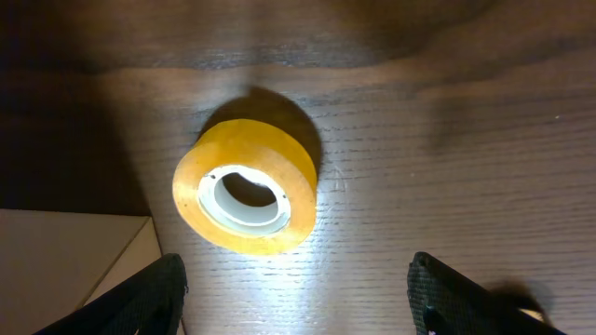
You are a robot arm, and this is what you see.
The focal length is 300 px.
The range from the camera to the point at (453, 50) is 101 millimeters.
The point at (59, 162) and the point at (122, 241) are 48 millimeters apart.
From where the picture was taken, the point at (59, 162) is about 138 millimeters away.
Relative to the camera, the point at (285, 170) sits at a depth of 109 millimeters.
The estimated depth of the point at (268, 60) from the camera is 108 millimeters.
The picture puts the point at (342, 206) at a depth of 137 millimeters.
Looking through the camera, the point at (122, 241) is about 133 millimeters away.
